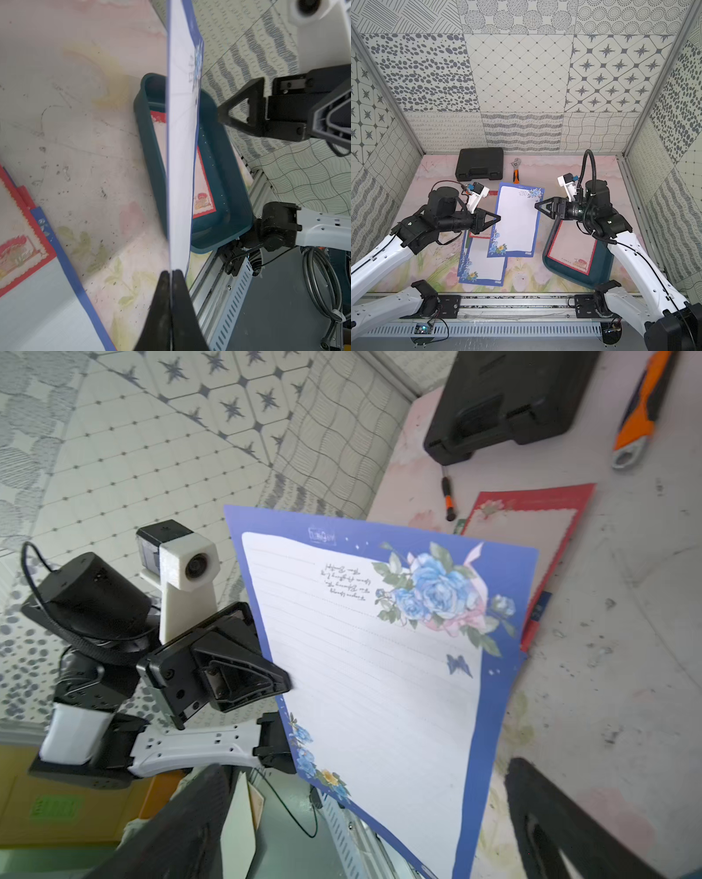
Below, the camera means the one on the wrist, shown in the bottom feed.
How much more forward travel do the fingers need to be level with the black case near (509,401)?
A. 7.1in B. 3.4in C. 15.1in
C
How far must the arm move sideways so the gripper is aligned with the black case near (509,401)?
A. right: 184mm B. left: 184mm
A
